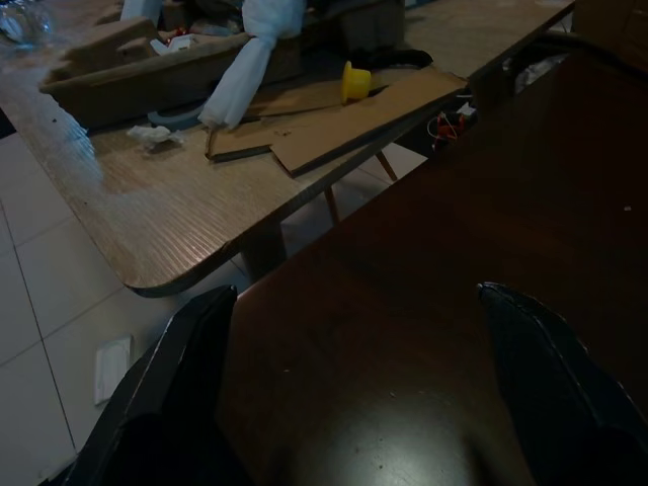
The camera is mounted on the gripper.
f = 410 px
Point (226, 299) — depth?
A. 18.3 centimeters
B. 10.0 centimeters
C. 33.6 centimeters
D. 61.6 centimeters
B
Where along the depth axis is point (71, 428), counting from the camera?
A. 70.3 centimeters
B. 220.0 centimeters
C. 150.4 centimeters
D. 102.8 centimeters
D
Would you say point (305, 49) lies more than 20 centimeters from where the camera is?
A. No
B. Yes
B
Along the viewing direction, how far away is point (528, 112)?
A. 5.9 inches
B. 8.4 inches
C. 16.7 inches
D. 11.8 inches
D
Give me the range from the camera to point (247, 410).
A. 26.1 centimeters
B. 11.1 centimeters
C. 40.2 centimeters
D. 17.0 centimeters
D
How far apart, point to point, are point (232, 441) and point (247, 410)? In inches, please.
0.5 inches
